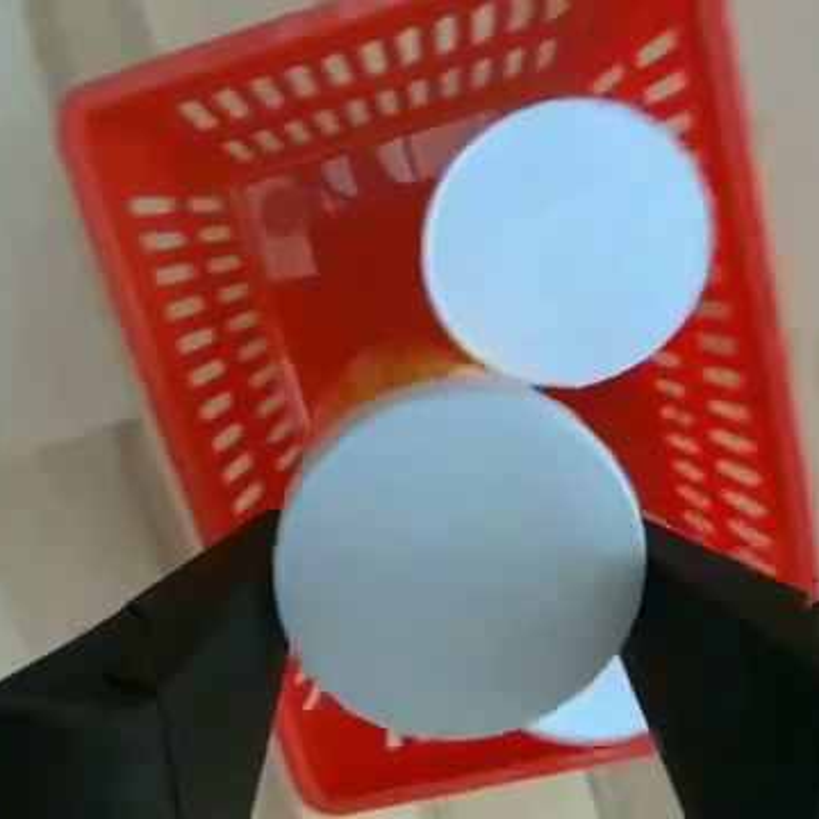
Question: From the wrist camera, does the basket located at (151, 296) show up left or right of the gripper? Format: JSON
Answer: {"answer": "left"}

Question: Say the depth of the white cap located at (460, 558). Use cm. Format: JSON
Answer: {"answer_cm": 8.6}

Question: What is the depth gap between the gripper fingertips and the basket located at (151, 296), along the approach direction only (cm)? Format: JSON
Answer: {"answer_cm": 3.7}

